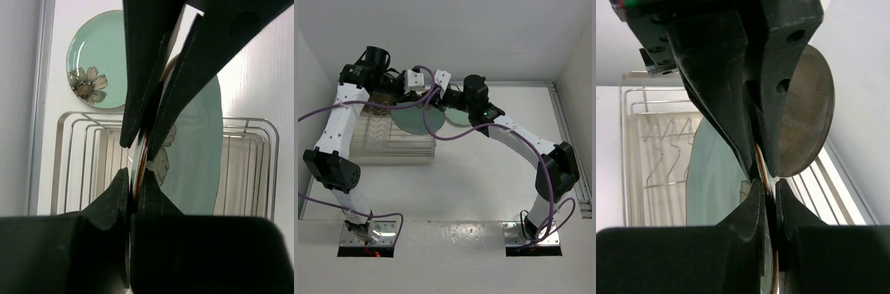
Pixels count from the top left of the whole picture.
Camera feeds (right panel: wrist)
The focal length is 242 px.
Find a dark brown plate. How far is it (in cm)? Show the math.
Location: (811, 105)
Opposite edges: (796, 174), (820, 53)
Size in the image = √((820 − 796)² + (174 − 53)²) = 123 px
Actual size ≈ 19.9 cm
Distance from the camera = focal length × actual size ÷ size in the image = 242 × 19.9 ÷ 123 = 39.2 cm
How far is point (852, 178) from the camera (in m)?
0.67
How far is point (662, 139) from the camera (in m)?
0.49
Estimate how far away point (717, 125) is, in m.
0.13
